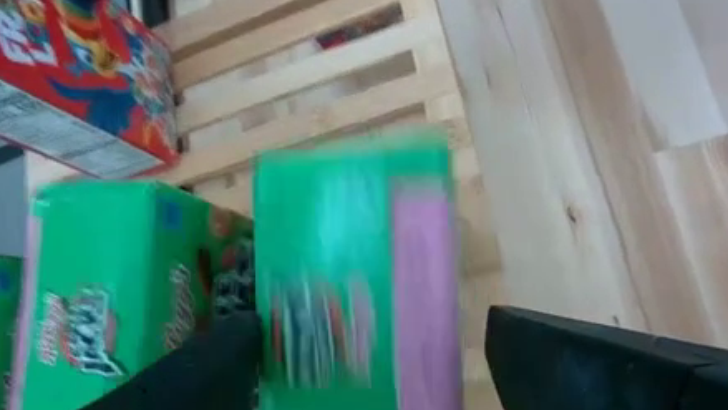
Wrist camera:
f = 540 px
In terms of distance to the camera, between the red box at (35, 53) and the blurred green cereal box at (357, 336) the larger belongs to the red box.
In the real scene, the blurred green cereal box at (357, 336) and the point at (203, 158) are separated by 191 millimetres, point to point.
Measured from the camera, the farther of the point at (448, 286) and the point at (539, 118) is the point at (539, 118).
Measured from the camera, the closer of the point at (203, 158) and the point at (168, 229) is the point at (168, 229).
The red box at (35, 53) and the point at (539, 118) are 325 millimetres apart.
Comparing how far the point at (516, 34) and the point at (55, 327) are from the camera, the nearer is the point at (55, 327).
Seen from the camera, the point at (496, 93) lies at a depth of 419 millimetres.
